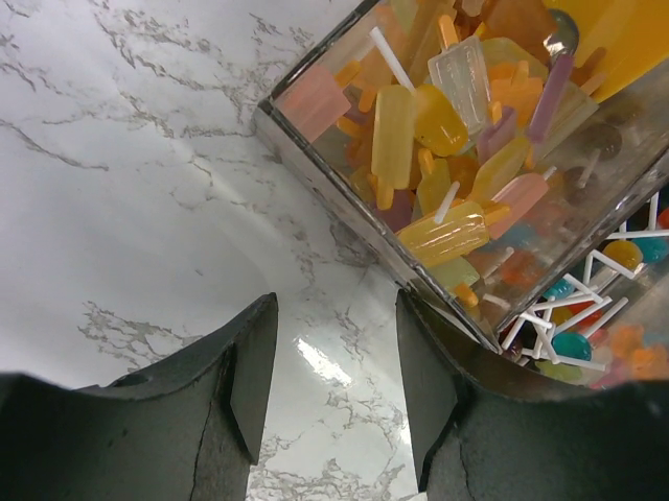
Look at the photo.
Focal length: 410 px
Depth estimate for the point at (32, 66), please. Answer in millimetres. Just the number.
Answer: 117
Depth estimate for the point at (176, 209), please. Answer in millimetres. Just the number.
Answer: 137
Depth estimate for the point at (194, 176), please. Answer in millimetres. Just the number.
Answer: 136
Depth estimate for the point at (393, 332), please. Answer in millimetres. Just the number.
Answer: 171
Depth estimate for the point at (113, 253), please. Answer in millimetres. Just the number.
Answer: 135
